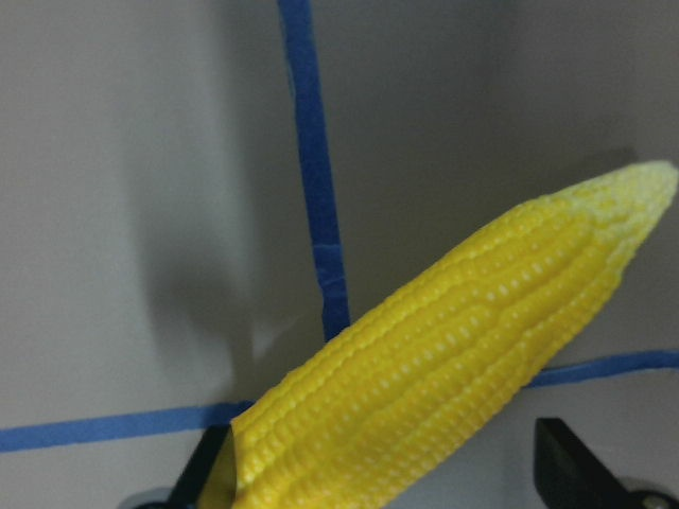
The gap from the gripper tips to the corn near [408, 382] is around three centimetres.
